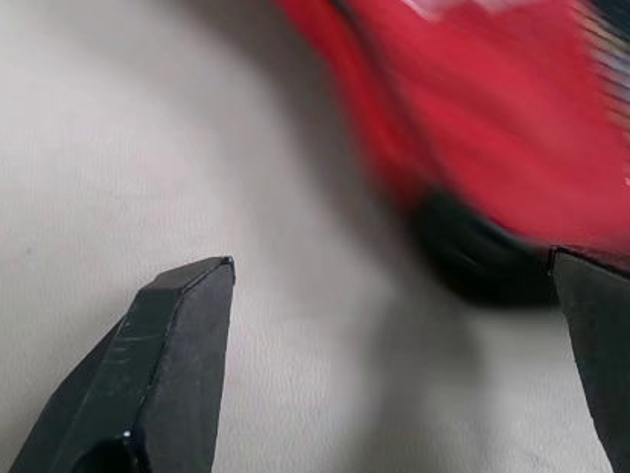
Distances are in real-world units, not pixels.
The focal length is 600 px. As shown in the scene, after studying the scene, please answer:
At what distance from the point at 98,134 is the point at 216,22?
0.158ft

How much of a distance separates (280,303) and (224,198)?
0.089 ft

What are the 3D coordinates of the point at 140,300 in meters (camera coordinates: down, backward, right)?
(0.008, -0.079, -0.023)

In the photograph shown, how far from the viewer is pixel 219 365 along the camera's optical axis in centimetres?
9.1

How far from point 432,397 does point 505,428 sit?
0.049 feet

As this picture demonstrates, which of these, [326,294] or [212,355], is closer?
[212,355]

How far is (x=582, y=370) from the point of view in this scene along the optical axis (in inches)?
3.69

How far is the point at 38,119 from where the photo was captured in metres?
0.13

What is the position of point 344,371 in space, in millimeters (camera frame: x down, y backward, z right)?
(25, -114, 6)

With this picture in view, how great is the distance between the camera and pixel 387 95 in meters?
0.13

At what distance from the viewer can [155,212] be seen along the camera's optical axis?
4.95 inches

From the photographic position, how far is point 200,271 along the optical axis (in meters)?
0.09

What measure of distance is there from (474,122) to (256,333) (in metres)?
0.07

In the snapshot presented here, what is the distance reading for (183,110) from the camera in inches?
5.56

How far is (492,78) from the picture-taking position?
0.14 metres

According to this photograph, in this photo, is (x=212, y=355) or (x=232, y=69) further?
(x=232, y=69)

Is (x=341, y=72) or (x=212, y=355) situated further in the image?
(x=341, y=72)

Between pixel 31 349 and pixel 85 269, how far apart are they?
0.69 inches

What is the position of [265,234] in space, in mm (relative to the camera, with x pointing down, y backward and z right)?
(0, -127, -10)

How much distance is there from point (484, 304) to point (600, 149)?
4.9 cm

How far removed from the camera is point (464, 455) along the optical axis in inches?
4.34
